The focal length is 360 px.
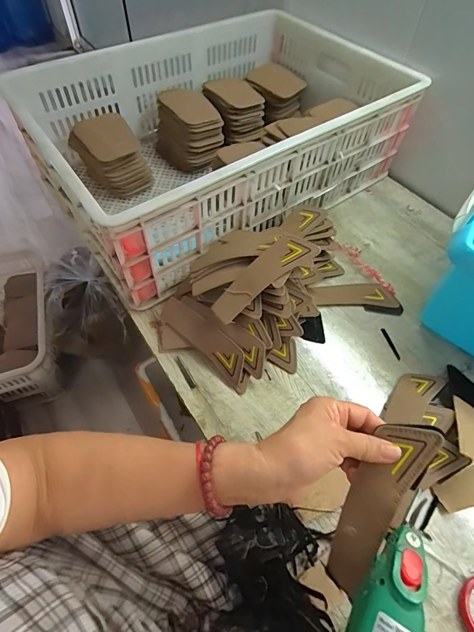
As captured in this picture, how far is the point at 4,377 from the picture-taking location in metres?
0.86

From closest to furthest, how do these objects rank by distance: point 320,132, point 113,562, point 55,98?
point 113,562 → point 320,132 → point 55,98

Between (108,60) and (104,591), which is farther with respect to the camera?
(108,60)

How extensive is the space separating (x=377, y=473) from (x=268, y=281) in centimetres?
24.2

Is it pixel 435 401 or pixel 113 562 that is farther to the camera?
pixel 435 401

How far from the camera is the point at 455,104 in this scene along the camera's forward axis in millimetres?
738

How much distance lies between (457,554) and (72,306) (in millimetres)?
864

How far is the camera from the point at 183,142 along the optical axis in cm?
68.3

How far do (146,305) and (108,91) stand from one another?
0.46 metres

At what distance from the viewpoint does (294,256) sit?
1.486ft

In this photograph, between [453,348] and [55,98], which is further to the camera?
[55,98]

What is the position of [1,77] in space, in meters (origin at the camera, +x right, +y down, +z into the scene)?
(-0.389, -0.394, 0.564)

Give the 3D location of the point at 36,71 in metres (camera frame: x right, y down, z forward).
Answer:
(-0.339, -0.414, 0.579)

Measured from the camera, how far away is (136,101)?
28.87 inches

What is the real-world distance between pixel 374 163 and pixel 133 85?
0.51m

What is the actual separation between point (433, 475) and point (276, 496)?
0.23m

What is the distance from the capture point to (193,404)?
0.47m

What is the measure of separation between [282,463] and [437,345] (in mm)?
367

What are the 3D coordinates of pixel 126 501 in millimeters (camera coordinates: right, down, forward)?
(-88, 147, 290)

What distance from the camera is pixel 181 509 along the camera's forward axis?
0.30 metres

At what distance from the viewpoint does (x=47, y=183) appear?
70.2 centimetres

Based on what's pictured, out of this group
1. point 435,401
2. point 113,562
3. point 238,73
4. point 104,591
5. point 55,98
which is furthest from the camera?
point 238,73

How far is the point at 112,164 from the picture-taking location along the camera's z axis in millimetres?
622
